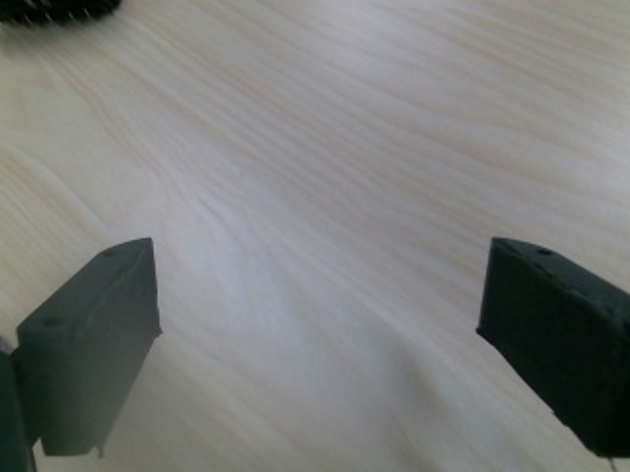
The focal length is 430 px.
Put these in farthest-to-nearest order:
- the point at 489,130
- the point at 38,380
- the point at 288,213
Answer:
the point at 489,130 > the point at 288,213 > the point at 38,380

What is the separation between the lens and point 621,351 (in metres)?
0.07

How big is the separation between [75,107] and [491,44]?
19.6 centimetres

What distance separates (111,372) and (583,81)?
0.22 meters

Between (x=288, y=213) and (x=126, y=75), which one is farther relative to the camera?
(x=126, y=75)

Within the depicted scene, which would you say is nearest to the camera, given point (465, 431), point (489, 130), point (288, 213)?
point (465, 431)

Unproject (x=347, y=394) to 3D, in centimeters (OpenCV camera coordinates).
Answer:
(1.0, 4.9, 13.2)

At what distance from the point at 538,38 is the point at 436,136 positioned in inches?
3.25

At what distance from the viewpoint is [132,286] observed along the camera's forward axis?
8.3 cm

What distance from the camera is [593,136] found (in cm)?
18.3

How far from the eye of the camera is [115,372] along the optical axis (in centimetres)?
7.5

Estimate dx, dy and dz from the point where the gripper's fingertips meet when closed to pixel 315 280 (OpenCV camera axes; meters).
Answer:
(0.000, 0.009, 0.037)

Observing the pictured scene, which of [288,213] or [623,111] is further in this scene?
[623,111]

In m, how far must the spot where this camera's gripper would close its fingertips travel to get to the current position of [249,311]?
0.04

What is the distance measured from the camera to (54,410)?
6.3cm

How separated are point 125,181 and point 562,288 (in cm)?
15.2

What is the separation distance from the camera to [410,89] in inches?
7.63

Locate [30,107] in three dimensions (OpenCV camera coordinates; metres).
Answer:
(-0.131, -0.059, 0.186)

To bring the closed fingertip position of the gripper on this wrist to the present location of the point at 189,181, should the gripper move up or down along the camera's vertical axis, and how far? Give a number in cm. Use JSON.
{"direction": "up", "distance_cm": 2.8}

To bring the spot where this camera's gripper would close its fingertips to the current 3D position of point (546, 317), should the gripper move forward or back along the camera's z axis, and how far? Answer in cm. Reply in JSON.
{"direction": "back", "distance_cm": 3.1}

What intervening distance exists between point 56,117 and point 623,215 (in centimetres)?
23.4

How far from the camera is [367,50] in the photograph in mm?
206

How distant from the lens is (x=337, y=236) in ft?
0.52

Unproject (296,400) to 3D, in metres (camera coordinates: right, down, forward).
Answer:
(-0.006, 0.050, 0.130)

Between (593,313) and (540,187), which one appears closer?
(593,313)

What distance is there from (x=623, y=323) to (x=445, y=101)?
0.468 ft

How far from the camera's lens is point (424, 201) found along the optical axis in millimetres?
166
